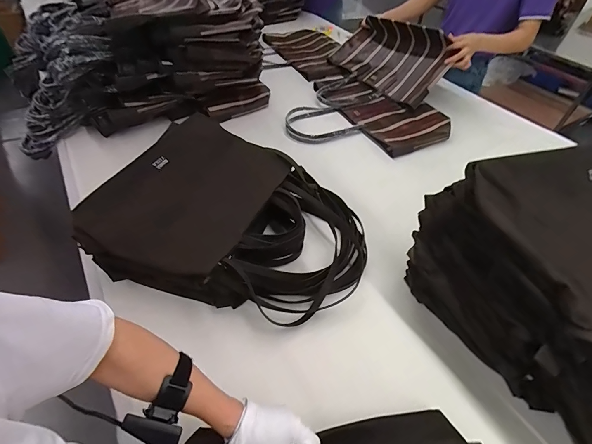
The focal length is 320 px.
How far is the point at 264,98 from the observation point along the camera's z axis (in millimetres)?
1114

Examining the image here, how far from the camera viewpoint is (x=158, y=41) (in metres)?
0.863

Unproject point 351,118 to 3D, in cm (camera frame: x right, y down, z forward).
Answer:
(18.9, -35.2, 107.5)

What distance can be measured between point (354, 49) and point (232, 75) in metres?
0.611

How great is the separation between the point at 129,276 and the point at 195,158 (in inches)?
11.04

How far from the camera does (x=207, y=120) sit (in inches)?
28.97

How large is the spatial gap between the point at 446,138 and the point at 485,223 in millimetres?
633

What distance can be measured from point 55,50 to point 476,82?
57.47 inches

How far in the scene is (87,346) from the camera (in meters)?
0.277

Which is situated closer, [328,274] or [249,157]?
[328,274]

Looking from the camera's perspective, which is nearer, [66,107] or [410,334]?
[410,334]

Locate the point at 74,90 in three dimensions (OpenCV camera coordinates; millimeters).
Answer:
(-591, -350, 845)

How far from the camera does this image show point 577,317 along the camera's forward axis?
377mm

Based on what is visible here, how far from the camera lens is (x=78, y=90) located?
0.848m

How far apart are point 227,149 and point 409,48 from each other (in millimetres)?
868

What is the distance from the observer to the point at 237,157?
28.89 inches

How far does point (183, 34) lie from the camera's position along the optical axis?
2.719 ft

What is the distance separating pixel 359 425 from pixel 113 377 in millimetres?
336

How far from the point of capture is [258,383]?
1.897 feet

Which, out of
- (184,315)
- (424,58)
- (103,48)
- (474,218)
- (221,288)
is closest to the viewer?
(474,218)

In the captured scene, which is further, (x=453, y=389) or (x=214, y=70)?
(x=214, y=70)

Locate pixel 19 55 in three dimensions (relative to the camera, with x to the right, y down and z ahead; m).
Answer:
(-1.028, -0.620, 1.176)

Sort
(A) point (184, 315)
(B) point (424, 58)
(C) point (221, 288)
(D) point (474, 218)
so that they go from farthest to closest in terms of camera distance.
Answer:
(B) point (424, 58) > (A) point (184, 315) > (C) point (221, 288) > (D) point (474, 218)
